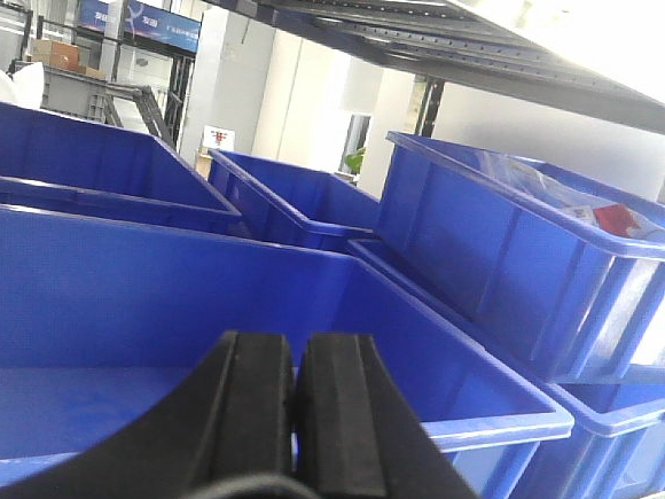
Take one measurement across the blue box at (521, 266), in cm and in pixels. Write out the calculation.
Actual size ≈ 17.6 cm
Endpoints: (486, 332), (554, 208)
Size in the image = √((554 - 486)² + (332 - 208)²) = 141 px
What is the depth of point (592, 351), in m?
0.63
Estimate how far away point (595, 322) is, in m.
0.61
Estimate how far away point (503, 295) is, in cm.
69.0
